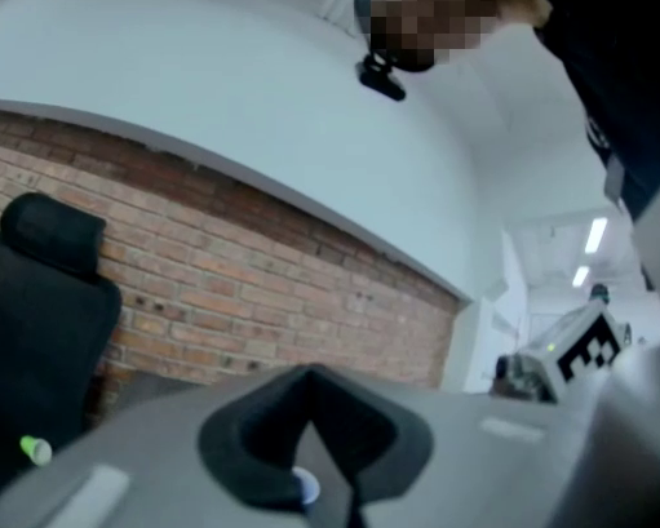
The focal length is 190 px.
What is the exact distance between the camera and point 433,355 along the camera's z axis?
3.941 ft

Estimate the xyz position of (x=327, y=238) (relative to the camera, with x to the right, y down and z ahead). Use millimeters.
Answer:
(-9, -100, 750)

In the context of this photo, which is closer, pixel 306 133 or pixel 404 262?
pixel 306 133

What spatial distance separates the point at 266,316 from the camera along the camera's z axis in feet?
1.956

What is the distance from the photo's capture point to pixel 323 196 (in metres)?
0.593

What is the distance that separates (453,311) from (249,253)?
4.961ft

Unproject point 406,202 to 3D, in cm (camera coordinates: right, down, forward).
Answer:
(34.6, -27.8, 84.6)

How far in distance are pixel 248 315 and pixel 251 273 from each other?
0.135 metres

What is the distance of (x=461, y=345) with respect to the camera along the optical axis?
1306mm

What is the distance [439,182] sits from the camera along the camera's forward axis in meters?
1.086

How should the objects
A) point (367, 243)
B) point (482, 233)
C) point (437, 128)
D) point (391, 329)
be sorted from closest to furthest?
1. point (367, 243)
2. point (391, 329)
3. point (437, 128)
4. point (482, 233)

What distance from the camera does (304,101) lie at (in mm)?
580

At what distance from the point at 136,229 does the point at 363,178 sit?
2.514 ft

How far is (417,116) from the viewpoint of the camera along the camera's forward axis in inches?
41.60

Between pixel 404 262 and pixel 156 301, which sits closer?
pixel 156 301

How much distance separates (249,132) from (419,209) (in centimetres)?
79.4

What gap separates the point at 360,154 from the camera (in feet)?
2.322

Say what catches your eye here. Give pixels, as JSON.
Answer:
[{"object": "black chair", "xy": [40, 311]}, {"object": "blue cup", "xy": [306, 487]}]
